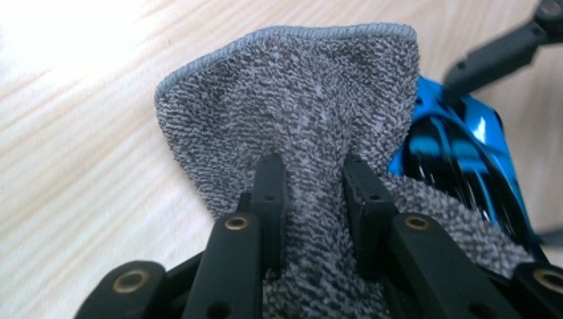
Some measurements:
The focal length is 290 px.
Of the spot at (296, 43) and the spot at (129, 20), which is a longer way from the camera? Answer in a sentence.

From the camera's viewpoint, the farther of the spot at (296, 43) and the spot at (129, 20) is the spot at (129, 20).

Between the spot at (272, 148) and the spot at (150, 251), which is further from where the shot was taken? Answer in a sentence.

As for the spot at (150, 251) and the spot at (272, 148), the farther away is the spot at (150, 251).

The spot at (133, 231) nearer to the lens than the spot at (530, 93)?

Yes.

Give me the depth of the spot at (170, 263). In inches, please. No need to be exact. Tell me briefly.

The depth of the spot at (170, 263) is 4 inches.

